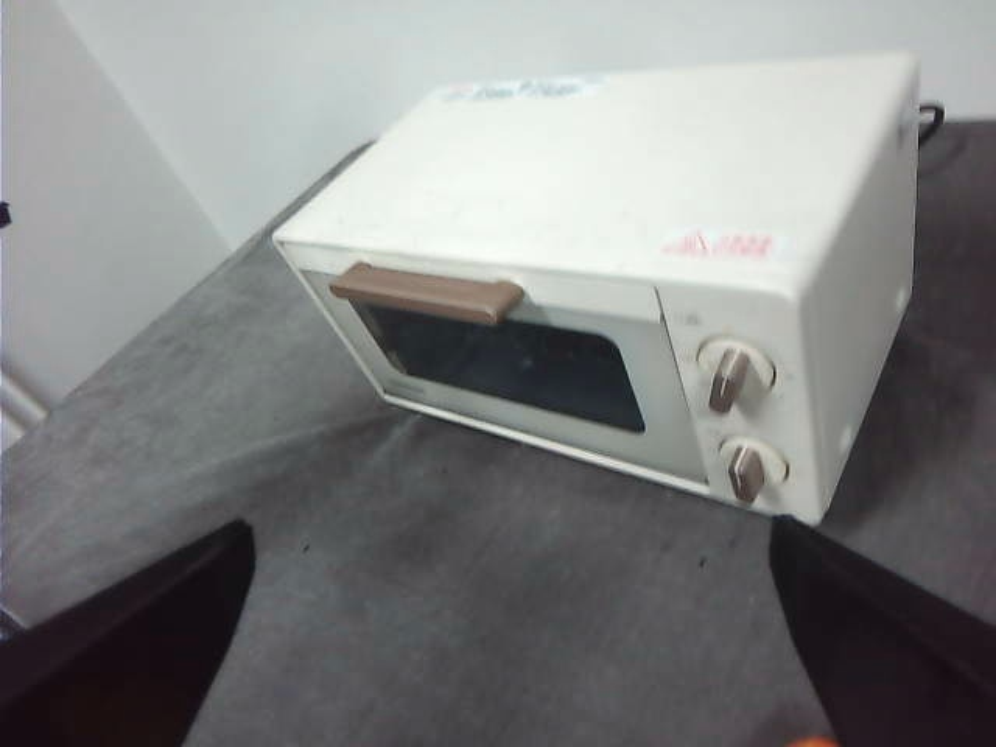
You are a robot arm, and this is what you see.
[request] Let me know the depth of the handle.
[reply] 38.0 centimetres
[request] Test item: indicate whether the handle is located left or right of the gripper.
[reply] left
